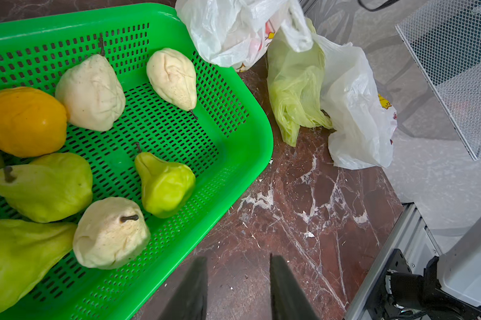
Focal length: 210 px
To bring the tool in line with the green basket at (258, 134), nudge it right.
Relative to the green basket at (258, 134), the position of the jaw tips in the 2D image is lower.
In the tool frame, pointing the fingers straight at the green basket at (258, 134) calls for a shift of 3.0 cm right and 3.4 cm down.
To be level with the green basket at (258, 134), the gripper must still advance 23.2 cm.
